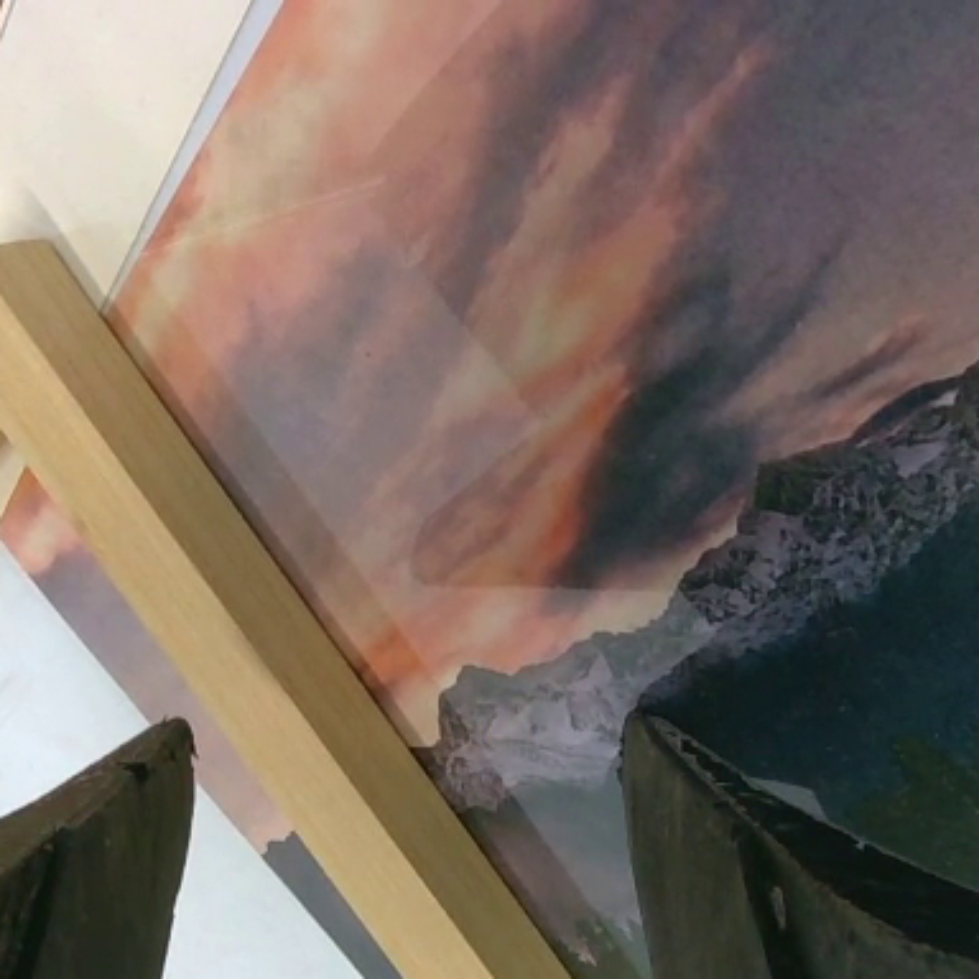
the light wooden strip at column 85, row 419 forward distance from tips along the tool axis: 4.6 cm
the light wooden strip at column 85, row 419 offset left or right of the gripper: 5.2 cm left
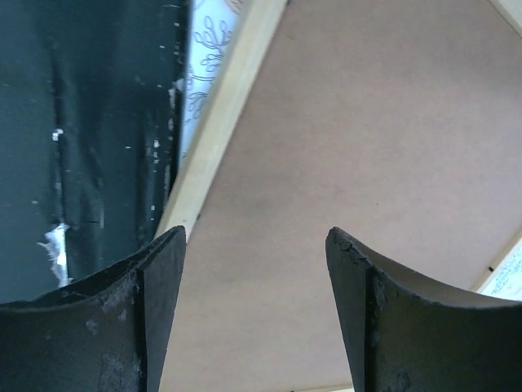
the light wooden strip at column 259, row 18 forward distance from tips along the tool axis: 11.5 cm
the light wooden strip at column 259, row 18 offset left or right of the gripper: 0.4 cm right
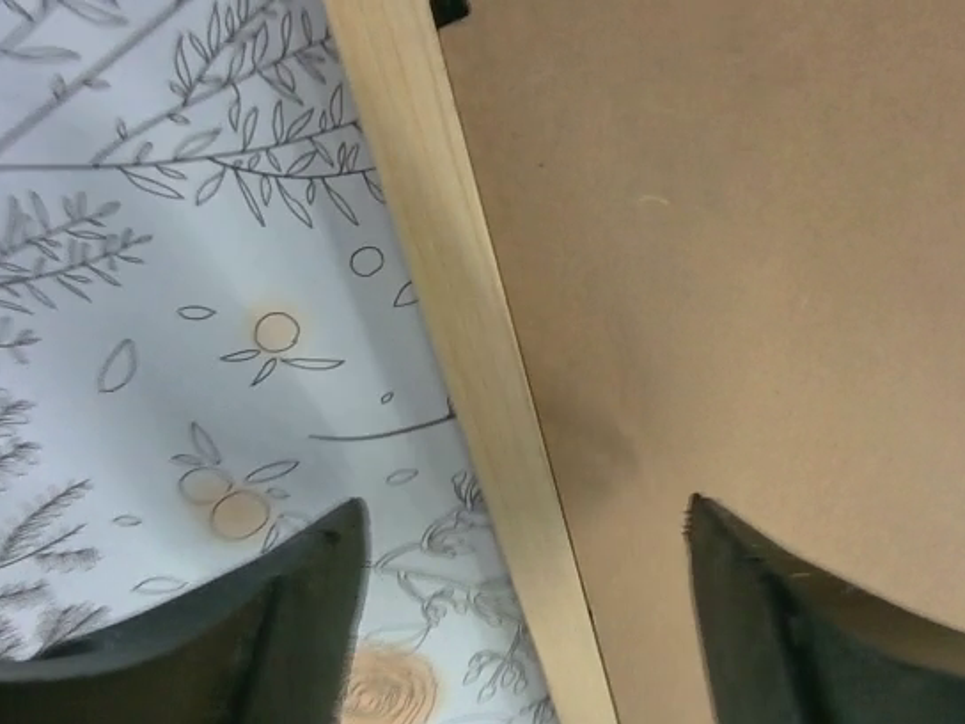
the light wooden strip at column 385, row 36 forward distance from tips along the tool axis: 3.7 cm
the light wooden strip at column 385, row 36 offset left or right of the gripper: 2.2 cm left
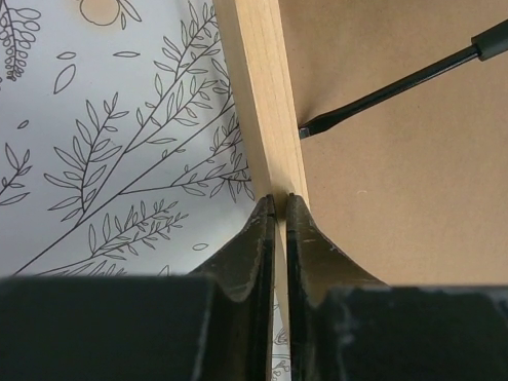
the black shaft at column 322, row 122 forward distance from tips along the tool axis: 2.5 cm
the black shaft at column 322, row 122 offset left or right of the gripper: 1.6 cm right
